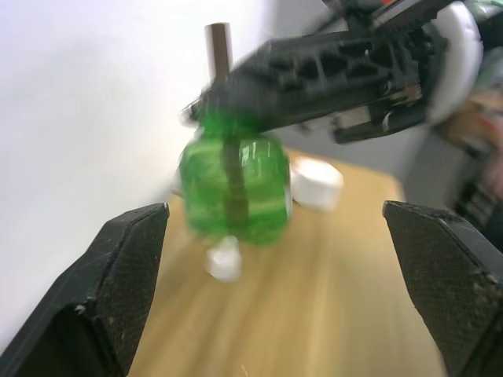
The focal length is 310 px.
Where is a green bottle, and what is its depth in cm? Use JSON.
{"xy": [234, 170], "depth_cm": 11.2}
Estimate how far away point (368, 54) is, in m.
0.113
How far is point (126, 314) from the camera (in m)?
0.067
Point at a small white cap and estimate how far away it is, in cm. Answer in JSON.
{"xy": [317, 181], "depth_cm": 39.7}
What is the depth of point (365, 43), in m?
0.112
